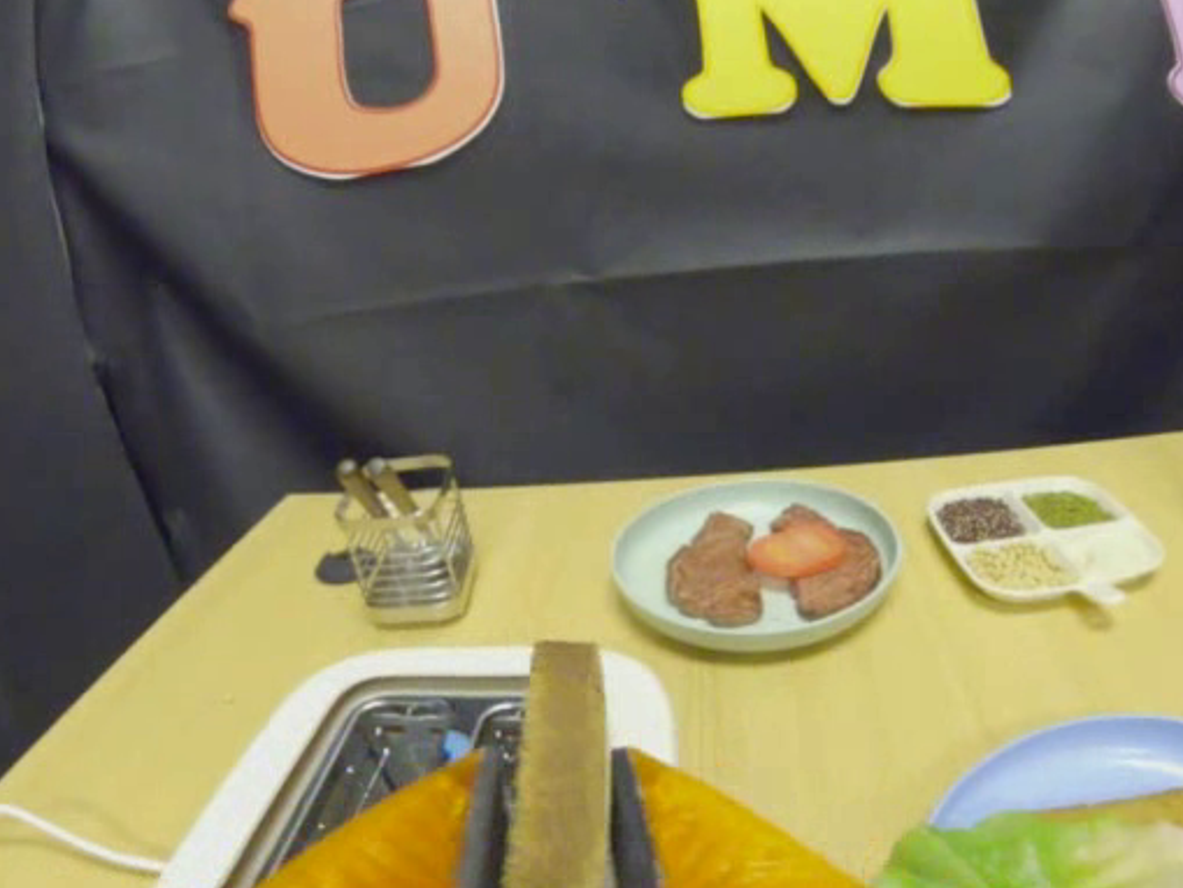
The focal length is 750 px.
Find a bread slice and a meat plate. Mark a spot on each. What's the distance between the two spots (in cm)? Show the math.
Bread slice: pixel (1119, 812), depth ≈ 21.4 cm
Meat plate: pixel (747, 498), depth ≈ 60.1 cm
Difference across the image ≈ 15.7 cm
Depth difference = 60.1 − 21.4 = 38.7 cm
Distance = √(difference across the image² + depth difference²) = √(15.7² + 38.7²) = 41.8 cm
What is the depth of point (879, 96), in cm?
66.4
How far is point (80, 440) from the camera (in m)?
0.766
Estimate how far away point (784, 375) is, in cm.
77.9
